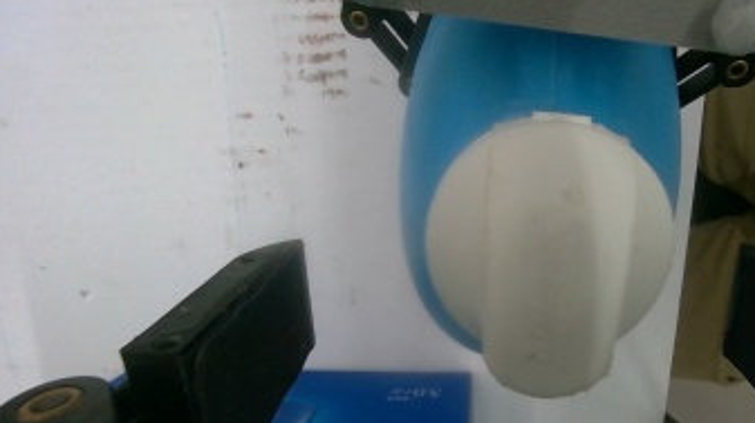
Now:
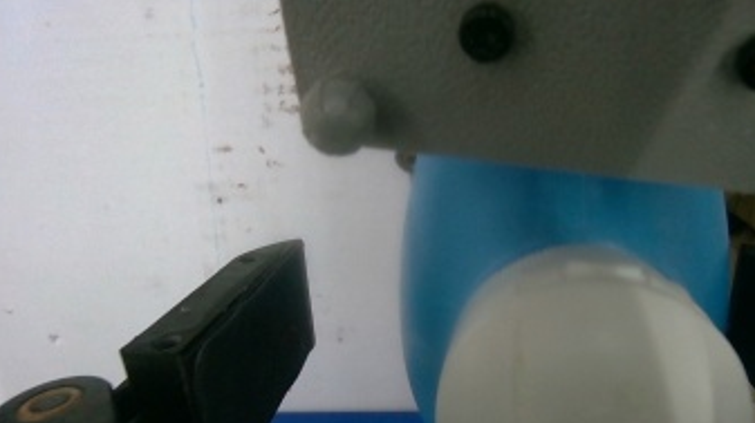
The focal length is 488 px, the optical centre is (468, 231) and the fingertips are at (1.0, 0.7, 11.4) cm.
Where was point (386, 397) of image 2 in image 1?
[394, 359]
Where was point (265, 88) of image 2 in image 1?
[285, 57]
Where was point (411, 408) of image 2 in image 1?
[416, 368]
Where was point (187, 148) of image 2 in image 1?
[210, 114]
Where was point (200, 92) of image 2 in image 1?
[223, 60]
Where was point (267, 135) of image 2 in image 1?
[287, 103]
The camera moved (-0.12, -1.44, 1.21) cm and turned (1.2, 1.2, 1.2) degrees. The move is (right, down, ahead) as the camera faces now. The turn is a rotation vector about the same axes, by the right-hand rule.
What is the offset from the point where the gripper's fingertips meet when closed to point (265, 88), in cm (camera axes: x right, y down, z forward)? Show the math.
In image 1: (285, 57)
Lens distortion: small
With the camera's turn undone = (285, 57) rotated by (-1.2, -1.2, -1.2) degrees = (271, 71)
Disparity in y = 71 - 88 = -17 px
Pixels from centre = 71 - 231 = -160 px
Depth = (focal length * move down - pixels from centre * move ahead) / disparity = (488 * (-1.44) - (-160) * 1.21) / (-17) = (-702.72 - (-193.6)) / (-17) = -509.12 / (-17) = 29.9 cm
Right of the camera = (x - centre x) * depth / focal length = (265 - 468) * 29.9 / 488 = -12.4 cm
Down from the camera = (y - centre y) * depth / focal length = (88 - 231) * 29.9 / 488 = -8.8 cm
Offset = (right, down, depth) - fingertips = (-12.4, -8.8, 29.9) - (1.0, 0.7, 11.4) = (-13.4, -9.5, 18.5) cm
Between the fingers? no
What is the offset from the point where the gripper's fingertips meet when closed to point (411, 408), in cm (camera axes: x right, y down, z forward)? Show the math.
In image 1: (416, 368)
Lens distortion: small
With the camera's turn undone = (416, 368) rotated by (-1.2, -1.2, -1.2) degrees = (408, 381)
Disparity in y = 381 - 408 = -27 px
Pixels from centre = 381 - 231 = 150 px
Depth = (focal length * move down - pixels from centre * move ahead) / disparity = (488 * (-1.44) - 150 * 1.21) / (-27) = (-702.72 - 181.5) / (-27) = -884.22 / (-27) = 32.7 cm
Right of the camera = (x - centre x) * depth / focal length = (411 - 468) * 32.7 / 488 = -3.8 cm
Down from the camera = (y - centre y) * depth / focal length = (408 - 231) * 32.7 / 488 = 11.9 cm
Offset = (right, down, depth) - fingertips = (-3.8, 11.9, 32.7) - (1.0, 0.7, 11.4) = (-4.8, 11.2, 21.3) cm
Between the fingers? no
